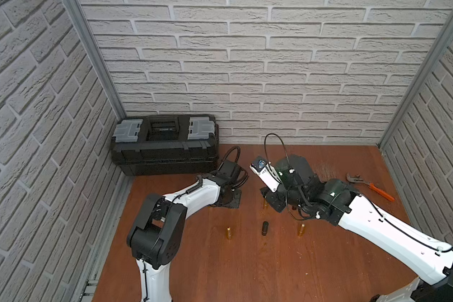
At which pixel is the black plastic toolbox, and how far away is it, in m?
(168, 143), 0.982 m
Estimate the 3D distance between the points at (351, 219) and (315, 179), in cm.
11.3
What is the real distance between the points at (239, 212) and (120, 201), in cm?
48.7
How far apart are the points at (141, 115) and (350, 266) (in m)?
1.050
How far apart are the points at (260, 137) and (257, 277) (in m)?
0.645
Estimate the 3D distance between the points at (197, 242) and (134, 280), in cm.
22.8
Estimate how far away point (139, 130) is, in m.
1.029
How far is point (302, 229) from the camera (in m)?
0.909
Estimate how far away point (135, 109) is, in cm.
112.6
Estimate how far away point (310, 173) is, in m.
0.544
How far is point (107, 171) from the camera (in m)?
1.040
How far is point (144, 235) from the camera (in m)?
0.527
